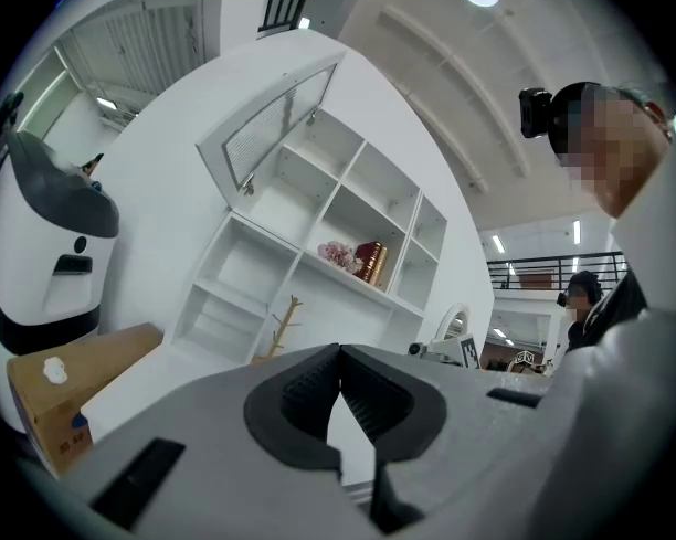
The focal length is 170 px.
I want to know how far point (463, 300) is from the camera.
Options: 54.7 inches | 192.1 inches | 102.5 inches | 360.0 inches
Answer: 54.7 inches
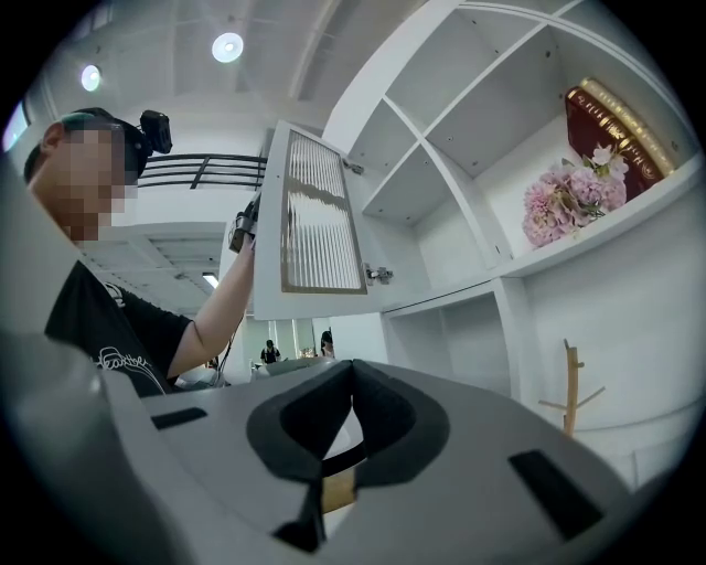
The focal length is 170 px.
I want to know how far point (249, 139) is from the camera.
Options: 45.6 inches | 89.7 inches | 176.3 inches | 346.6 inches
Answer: 89.7 inches
